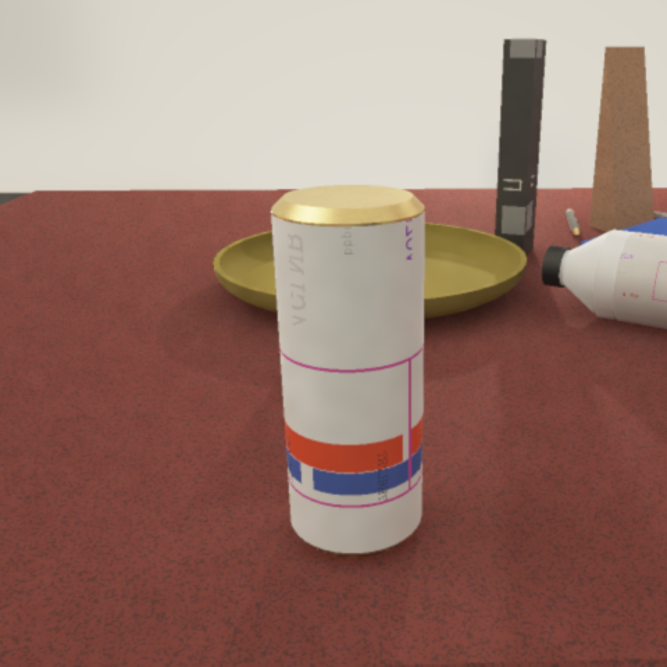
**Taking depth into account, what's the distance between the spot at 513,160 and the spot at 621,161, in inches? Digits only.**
7

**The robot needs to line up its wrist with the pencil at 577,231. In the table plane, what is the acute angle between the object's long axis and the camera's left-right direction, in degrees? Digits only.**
77

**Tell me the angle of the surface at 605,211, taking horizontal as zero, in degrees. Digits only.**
90

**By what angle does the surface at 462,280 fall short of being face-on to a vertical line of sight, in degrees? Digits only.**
0

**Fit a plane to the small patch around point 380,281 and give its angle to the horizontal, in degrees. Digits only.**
90

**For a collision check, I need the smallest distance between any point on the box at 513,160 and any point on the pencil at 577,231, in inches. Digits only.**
2

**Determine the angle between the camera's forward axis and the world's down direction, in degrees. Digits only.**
69

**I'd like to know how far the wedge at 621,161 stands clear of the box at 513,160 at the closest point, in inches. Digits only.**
5

